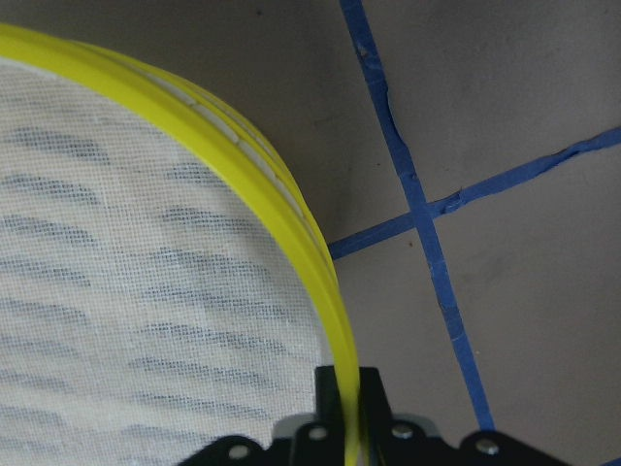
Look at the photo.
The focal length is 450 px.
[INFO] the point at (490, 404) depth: 29.4 cm.
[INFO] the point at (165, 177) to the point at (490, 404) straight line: 25.5 cm.
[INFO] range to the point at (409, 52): 22.4 cm.
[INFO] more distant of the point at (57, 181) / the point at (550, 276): The point at (550, 276).
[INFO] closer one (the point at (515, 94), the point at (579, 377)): The point at (515, 94).
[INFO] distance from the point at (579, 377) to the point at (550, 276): 8.0 cm.
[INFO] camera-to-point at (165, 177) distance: 15.2 cm.
